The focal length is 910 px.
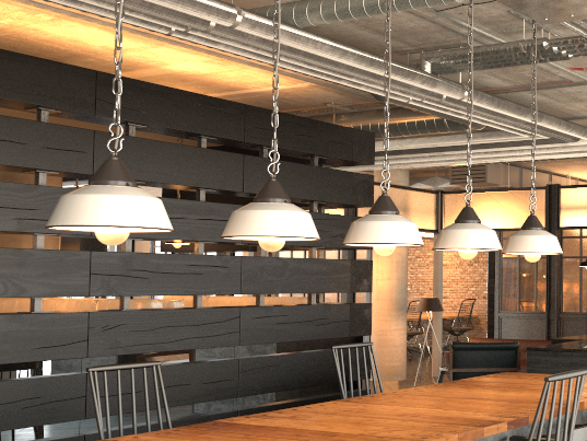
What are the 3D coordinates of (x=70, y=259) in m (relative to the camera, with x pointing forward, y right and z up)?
(6.42, -1.30, -0.25)

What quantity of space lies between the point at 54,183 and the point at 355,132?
2.81 metres

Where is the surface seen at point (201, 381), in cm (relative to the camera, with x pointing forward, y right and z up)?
(709, -61, -116)

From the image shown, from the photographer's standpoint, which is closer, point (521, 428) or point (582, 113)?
point (521, 428)

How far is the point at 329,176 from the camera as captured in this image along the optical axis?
809 centimetres

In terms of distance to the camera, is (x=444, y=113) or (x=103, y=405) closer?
(x=103, y=405)

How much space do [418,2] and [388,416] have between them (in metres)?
2.13

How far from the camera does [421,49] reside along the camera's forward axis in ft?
22.2

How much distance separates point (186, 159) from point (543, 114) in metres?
2.73

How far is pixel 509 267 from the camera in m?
13.8

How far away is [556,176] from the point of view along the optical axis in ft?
45.0

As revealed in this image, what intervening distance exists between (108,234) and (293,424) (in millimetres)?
1314

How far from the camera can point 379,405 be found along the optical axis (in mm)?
4549

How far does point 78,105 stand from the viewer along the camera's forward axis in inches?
256

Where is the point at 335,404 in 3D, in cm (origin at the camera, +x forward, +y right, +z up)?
(466, 20, -91)

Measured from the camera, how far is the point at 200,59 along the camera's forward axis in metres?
7.66

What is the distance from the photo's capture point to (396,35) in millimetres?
6467

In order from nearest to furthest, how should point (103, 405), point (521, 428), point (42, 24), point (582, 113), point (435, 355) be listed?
point (521, 428) < point (103, 405) < point (42, 24) < point (582, 113) < point (435, 355)

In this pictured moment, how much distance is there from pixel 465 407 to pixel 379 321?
876 centimetres

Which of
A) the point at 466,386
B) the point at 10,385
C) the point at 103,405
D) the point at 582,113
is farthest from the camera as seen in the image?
the point at 582,113

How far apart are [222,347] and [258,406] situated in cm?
58

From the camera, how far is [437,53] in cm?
614
